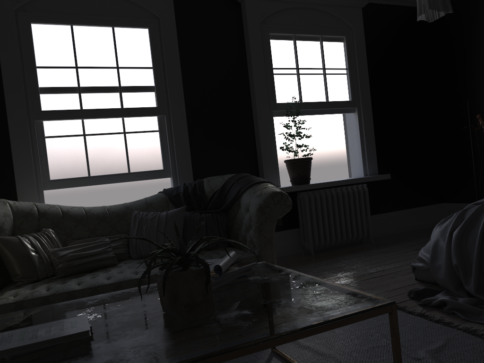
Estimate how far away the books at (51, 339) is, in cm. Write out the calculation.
Edge pixels: (0, 347), (91, 327)
Physical span ≈ 35.3 cm
Span in the image = √((91 - 0)² + (347 - 327)²) = 93 px
Focal length ≈ 420 px
Distance = focal length · physical span / span in the image = 420 · 35.3 / 93 = 159.4 cm
